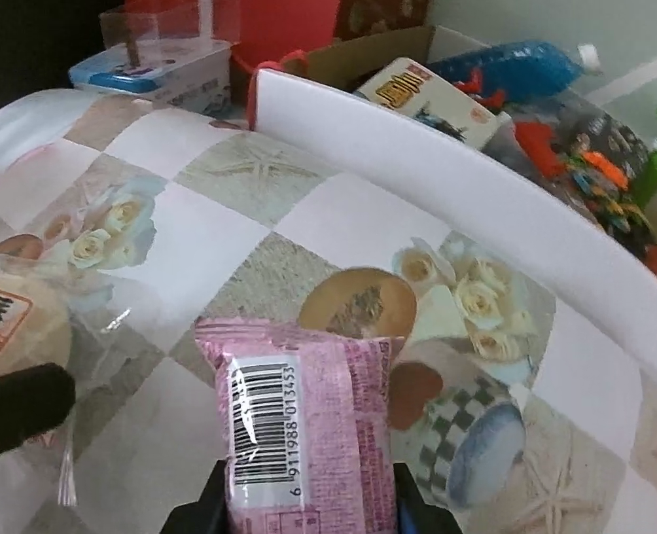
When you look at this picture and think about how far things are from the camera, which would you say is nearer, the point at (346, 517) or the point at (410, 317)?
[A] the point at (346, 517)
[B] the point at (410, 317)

A

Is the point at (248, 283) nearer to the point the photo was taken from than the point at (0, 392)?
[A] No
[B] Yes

A

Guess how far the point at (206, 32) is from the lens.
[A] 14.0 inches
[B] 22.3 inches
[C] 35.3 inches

A

